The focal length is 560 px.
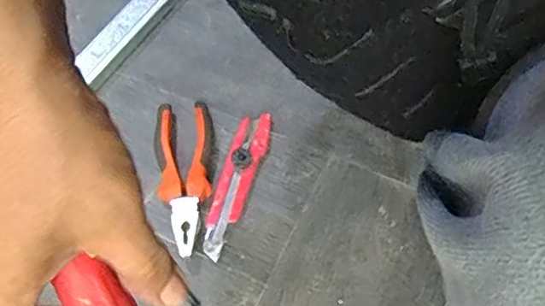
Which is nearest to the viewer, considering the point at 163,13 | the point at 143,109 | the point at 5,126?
the point at 5,126

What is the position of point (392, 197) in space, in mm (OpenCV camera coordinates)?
(119, 44, 560)

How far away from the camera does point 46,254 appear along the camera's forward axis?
0.22 m

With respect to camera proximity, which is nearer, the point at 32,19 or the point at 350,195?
the point at 32,19

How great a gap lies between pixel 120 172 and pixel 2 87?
53 mm

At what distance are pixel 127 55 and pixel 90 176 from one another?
46.2cm

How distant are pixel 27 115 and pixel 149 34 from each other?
1.582 feet

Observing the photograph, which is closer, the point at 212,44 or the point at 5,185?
the point at 5,185

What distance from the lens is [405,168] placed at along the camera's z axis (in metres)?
0.58

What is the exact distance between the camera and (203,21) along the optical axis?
689 mm

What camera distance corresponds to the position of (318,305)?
19.92 inches

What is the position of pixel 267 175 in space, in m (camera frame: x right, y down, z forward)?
(-0.005, 0.023, 0.574)

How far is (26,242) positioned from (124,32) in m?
0.48

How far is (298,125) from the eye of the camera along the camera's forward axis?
23.74 inches

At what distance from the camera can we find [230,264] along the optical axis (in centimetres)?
52.8

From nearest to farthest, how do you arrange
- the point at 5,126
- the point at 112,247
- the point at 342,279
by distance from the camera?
the point at 5,126, the point at 112,247, the point at 342,279

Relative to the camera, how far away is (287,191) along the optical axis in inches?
22.42

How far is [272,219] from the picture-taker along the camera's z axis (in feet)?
1.81

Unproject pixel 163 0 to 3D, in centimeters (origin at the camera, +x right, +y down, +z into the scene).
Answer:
(-13.2, -18.5, 68.5)

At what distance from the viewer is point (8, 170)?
0.21m

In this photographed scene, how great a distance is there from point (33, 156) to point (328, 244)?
36.8 centimetres

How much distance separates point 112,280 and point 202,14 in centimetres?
49.9
